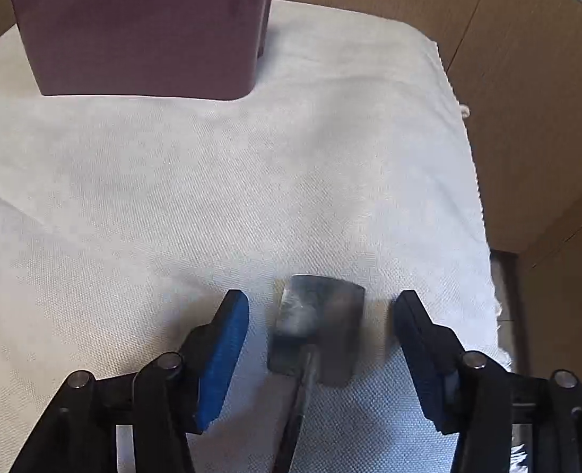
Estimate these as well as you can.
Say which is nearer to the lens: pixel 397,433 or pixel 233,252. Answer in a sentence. Pixel 397,433 is closer to the camera.
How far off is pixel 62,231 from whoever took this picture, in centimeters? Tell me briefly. 13.4 centimeters from the camera.
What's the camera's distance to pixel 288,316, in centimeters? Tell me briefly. Looks like 12.6 centimeters.
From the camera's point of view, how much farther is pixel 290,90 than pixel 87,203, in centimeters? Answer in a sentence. My estimate is 5.8 centimeters.
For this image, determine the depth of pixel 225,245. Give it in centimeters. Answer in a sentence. It's about 14.1 centimeters away.
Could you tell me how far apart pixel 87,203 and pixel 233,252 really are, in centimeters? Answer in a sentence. The distance is about 8.2 centimeters.
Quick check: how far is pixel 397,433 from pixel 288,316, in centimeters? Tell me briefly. Straight line: 6.4 centimeters.
